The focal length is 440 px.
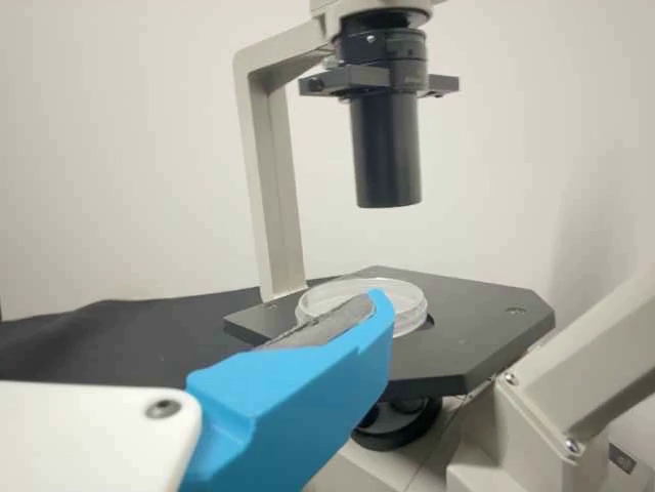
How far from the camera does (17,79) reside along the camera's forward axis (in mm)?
1030

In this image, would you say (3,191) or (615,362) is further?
(3,191)

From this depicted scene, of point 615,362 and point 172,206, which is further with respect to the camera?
point 172,206

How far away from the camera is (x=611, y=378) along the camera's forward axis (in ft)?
0.677

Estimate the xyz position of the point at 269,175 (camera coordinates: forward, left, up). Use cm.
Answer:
(40.4, 5.3, 6.3)

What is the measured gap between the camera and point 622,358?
7.93 inches

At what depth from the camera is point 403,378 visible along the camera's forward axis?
0.751ft

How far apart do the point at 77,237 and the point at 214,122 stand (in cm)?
44.5

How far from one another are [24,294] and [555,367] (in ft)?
4.171

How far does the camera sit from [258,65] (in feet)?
1.198

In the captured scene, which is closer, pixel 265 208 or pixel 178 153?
pixel 265 208

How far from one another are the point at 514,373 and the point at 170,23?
1.064 m

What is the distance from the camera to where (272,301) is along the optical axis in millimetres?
385

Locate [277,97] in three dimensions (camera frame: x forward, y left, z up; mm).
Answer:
(394, 44, 130)

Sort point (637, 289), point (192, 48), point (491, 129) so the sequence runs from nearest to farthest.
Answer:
point (637, 289) → point (491, 129) → point (192, 48)

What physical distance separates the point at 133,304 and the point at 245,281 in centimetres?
27.7

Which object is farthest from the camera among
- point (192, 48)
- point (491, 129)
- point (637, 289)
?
point (192, 48)

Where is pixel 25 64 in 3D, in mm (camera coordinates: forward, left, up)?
(1025, 689, 412)

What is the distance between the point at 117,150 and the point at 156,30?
0.289 metres

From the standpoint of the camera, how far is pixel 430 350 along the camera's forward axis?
0.259 meters

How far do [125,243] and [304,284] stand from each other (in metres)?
0.831

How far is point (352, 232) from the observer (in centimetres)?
107.0

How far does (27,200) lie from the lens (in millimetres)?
1088
